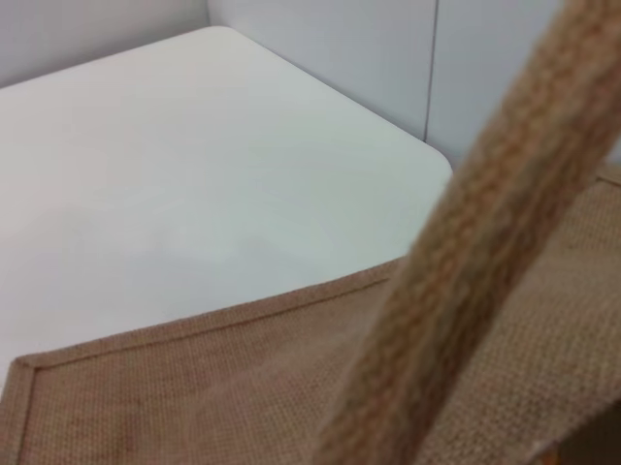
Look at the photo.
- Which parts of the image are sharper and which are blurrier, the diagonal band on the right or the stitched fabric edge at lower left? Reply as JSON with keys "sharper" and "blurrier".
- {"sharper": "stitched fabric edge", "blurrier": "diagonal band"}
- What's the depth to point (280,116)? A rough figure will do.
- 568 mm
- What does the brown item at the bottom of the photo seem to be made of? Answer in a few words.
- Coarse woven fabric, like burlap
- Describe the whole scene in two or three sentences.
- A brown woven fabric item with stitched edges fills the lower part of the view, with a thick, blurry strap-like band crossing diagonally in front of it on the right. Behind it is a plain white surface with rounded corners, set against pale grey panels.
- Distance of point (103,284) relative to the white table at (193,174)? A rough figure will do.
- 134 mm
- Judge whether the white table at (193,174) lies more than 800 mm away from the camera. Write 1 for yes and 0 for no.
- 0
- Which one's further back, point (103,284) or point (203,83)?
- point (203,83)
